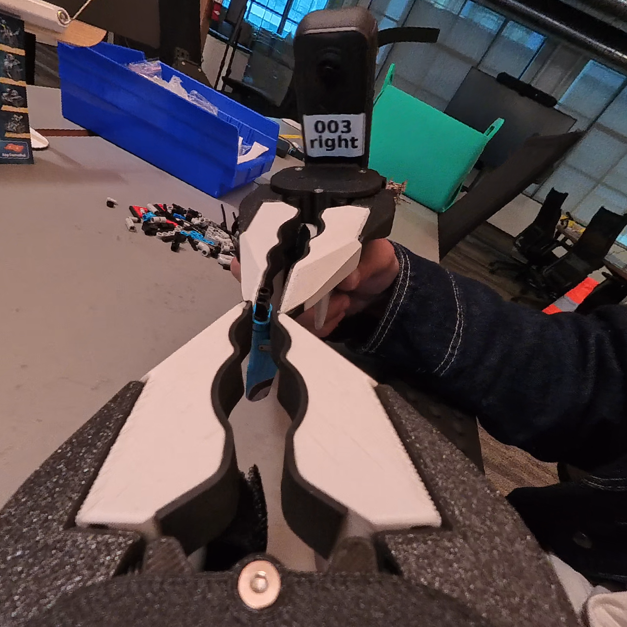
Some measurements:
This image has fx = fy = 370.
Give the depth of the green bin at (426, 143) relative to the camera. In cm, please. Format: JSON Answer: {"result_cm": 134.9}
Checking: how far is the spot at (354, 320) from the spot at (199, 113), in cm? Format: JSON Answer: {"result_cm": 35.9}
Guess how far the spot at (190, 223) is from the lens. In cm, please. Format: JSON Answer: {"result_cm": 44.1}
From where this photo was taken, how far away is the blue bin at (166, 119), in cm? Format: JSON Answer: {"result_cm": 50.8}
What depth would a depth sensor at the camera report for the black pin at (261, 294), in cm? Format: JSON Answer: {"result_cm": 15.0}
